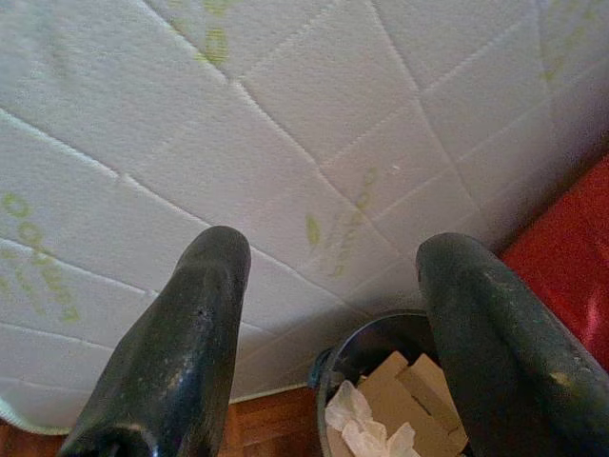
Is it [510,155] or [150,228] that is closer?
[150,228]

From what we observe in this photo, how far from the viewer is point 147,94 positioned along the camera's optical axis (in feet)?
0.80

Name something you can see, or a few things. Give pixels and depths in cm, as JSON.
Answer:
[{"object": "bin", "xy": [367, 344], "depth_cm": 53.0}]

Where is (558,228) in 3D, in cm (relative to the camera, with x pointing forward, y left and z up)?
(43.3, -28.5, 0.7)

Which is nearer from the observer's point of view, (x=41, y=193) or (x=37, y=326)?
(x=41, y=193)

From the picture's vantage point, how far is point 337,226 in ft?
1.31

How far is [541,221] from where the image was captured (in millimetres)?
466

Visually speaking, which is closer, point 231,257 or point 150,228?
point 231,257

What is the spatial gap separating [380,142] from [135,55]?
0.645 ft

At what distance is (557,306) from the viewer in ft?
1.47

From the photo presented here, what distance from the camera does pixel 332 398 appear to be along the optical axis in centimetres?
56.0

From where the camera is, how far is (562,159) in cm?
42.7

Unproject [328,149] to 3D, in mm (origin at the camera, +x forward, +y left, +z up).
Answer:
(321, -19, 69)

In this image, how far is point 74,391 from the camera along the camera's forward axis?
1.649ft

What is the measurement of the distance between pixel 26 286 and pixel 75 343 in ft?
0.37

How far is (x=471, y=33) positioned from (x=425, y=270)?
25.5cm

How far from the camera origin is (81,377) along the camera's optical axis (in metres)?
0.48

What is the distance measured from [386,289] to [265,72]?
0.36 metres
